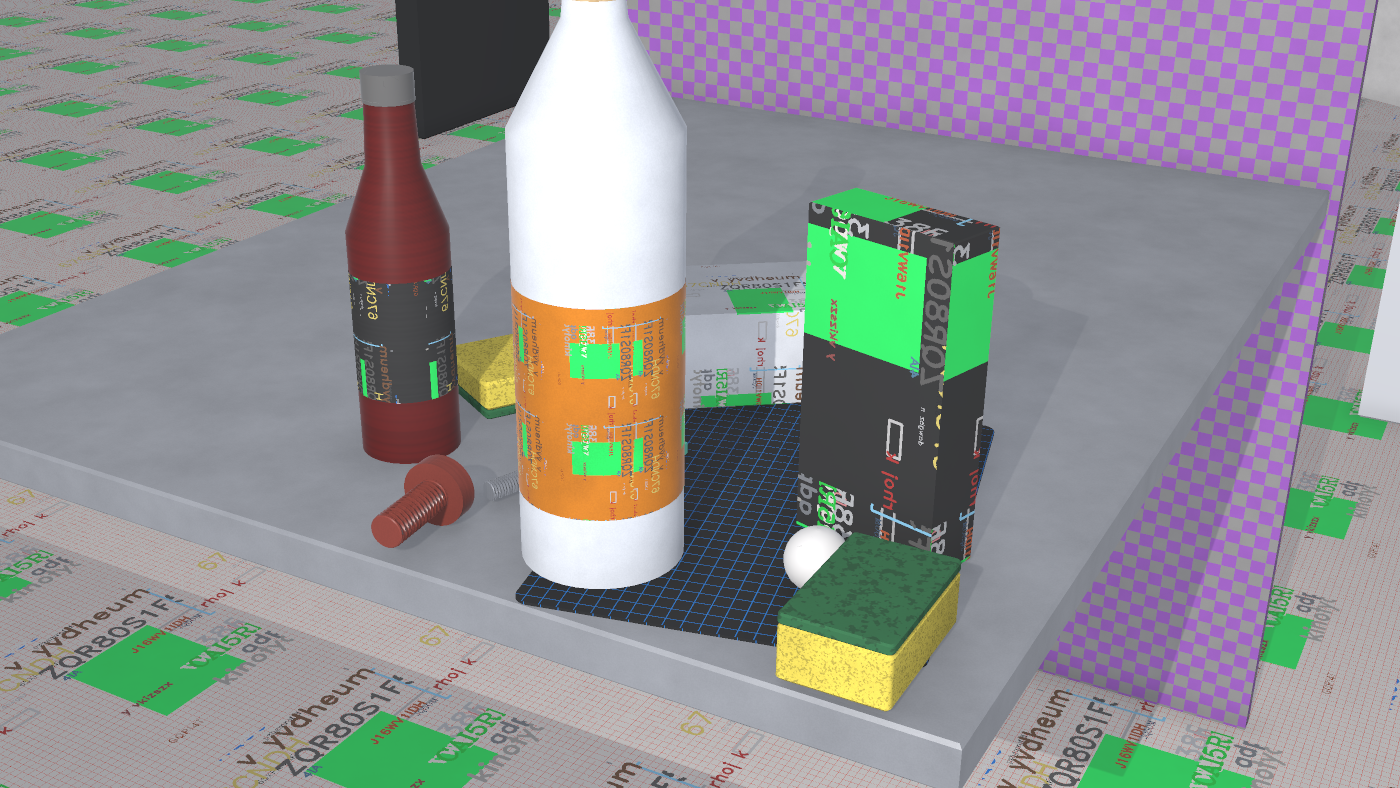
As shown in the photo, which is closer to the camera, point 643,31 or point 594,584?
point 594,584

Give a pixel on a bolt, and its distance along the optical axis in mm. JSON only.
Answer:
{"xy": [426, 500], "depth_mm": 868}

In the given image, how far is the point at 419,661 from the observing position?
1.856m

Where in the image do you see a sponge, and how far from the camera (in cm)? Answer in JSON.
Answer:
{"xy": [868, 620], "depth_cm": 73.7}

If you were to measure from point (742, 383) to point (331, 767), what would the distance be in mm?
858

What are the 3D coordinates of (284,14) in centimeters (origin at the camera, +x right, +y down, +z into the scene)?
(-139.5, -127.4, 538.1)

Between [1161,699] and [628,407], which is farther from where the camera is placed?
[1161,699]

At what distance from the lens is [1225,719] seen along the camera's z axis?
175.8 centimetres

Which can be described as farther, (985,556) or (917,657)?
(985,556)

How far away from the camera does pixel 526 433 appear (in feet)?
2.675

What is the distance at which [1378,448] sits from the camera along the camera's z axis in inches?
94.57

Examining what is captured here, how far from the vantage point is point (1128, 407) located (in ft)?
3.445

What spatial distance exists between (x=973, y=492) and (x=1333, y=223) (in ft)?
2.754

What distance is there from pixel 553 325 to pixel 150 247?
2628mm

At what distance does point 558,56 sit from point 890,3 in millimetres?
976

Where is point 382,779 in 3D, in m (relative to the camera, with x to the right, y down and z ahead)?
(-0.328, 0.398, 1.657)

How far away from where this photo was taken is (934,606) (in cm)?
76.3

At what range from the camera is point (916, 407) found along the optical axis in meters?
0.808

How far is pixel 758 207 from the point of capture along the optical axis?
1440 mm
